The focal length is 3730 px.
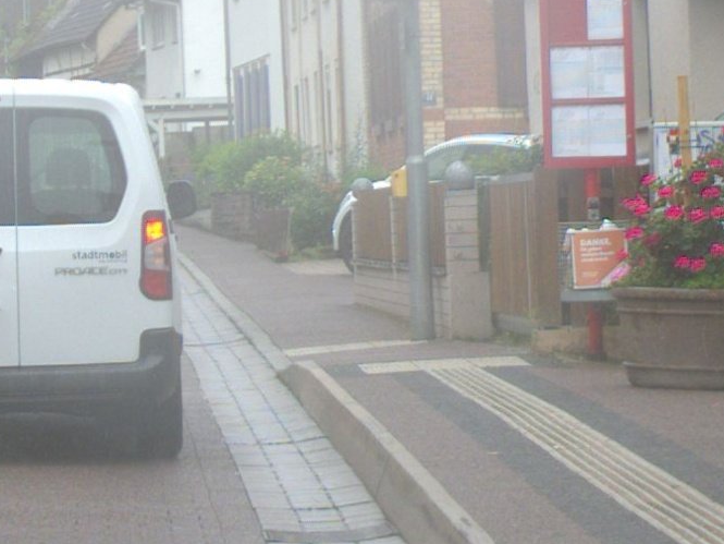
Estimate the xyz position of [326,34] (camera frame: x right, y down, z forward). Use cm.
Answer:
(-75, -491, 7771)

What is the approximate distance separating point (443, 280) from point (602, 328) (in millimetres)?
4660

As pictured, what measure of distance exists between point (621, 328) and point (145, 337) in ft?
17.3

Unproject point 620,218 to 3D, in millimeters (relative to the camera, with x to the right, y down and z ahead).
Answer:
(1462, -298, 21232)

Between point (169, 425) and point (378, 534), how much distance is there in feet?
9.03

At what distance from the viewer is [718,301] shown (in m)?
17.9

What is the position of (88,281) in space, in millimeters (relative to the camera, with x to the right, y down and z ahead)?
(-1216, 42, 16598)

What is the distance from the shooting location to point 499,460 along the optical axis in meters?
14.8

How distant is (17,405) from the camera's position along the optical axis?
1659cm

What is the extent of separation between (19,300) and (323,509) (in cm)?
211

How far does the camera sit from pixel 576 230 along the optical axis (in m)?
21.3

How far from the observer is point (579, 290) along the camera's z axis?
842 inches

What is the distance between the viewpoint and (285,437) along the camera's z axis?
18.9 meters

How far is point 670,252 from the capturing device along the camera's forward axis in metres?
18.4

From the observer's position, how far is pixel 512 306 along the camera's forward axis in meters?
25.2

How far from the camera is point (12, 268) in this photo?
16.6 metres
